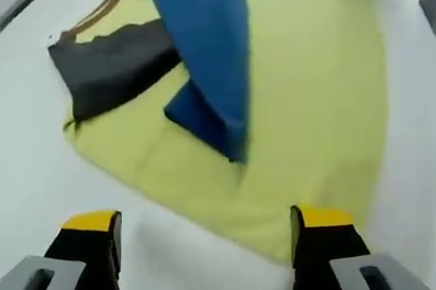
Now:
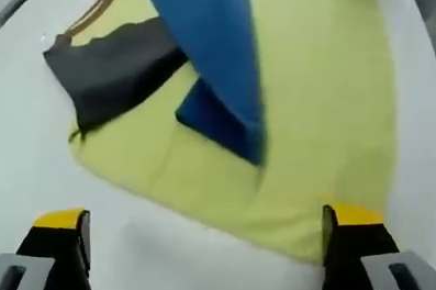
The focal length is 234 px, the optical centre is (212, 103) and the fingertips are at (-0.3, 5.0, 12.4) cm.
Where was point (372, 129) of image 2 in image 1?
[361, 131]
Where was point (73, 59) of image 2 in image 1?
[76, 55]
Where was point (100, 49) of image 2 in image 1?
[103, 46]
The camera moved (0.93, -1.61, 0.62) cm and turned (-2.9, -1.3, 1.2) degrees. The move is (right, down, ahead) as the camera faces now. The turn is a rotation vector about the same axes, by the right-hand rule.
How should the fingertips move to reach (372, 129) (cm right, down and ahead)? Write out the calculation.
In image 1: (361, 131)
Lens distortion: too large to triangulate
Depth by eye ≈ 13.4 cm
Right of the camera ≈ 11.2 cm
Down from the camera ≈ 1.8 cm
From the fingertips = (right, down, depth) − fingertips = (11.2, 1.8, 13.4) − (-0.3, 5.0, 12.4) = (11.5, -3.2, 1.0) cm
Between the fingers? no
